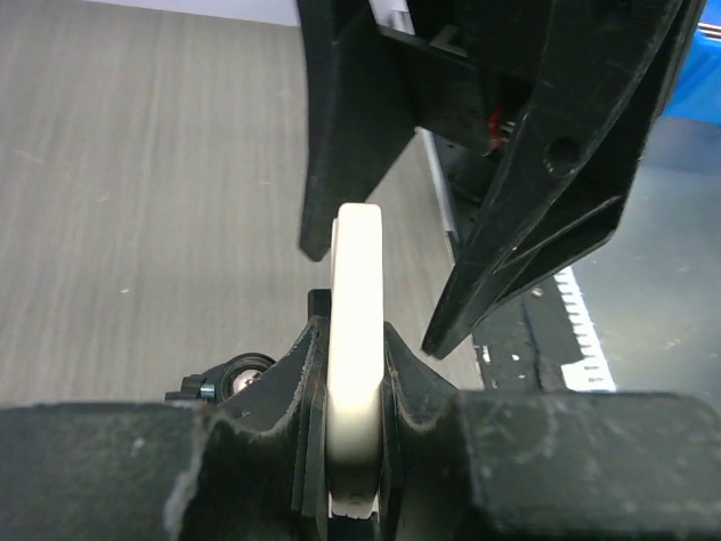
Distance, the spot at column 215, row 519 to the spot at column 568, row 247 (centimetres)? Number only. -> 15.0
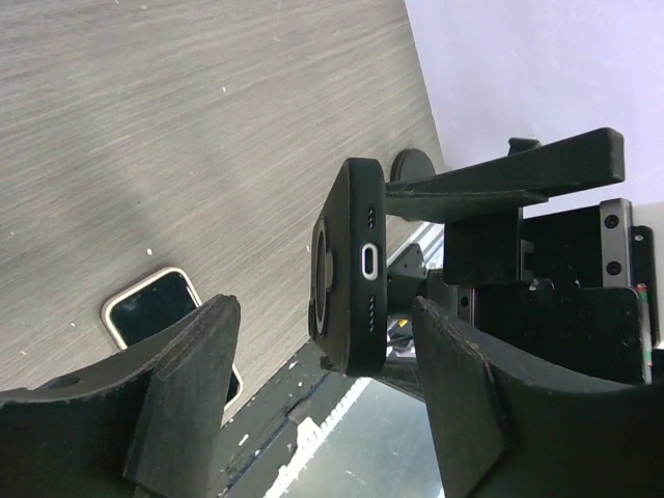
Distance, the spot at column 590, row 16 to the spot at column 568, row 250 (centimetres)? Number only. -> 50.1
